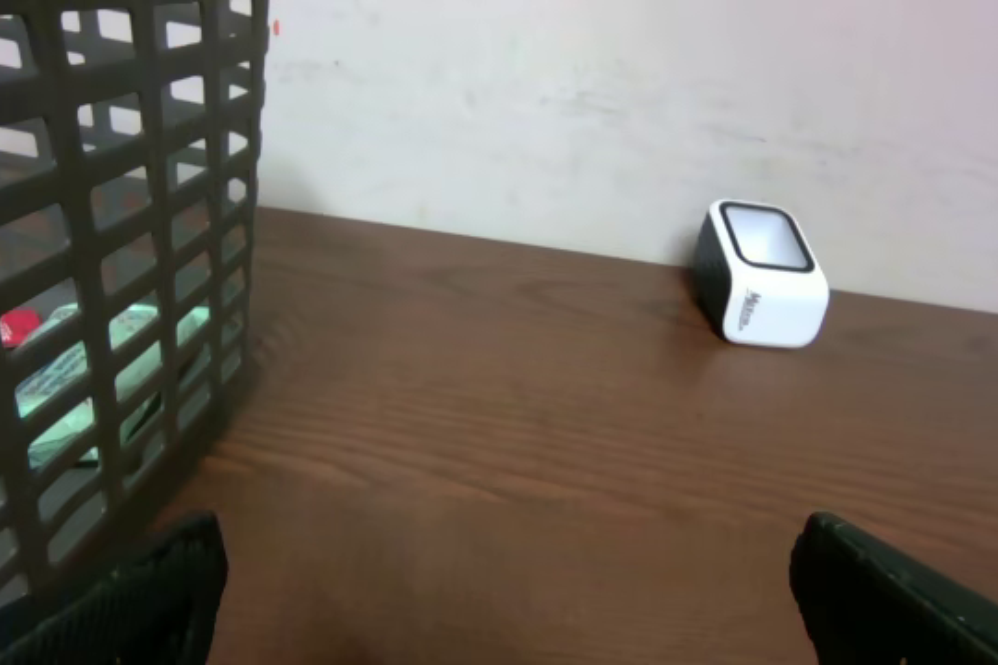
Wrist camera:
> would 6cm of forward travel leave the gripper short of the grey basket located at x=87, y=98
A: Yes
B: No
A
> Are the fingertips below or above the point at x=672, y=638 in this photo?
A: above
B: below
A
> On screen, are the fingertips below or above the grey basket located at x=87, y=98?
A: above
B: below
B
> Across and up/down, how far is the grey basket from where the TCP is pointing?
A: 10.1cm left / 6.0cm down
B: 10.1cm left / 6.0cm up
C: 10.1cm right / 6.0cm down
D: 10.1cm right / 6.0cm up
B
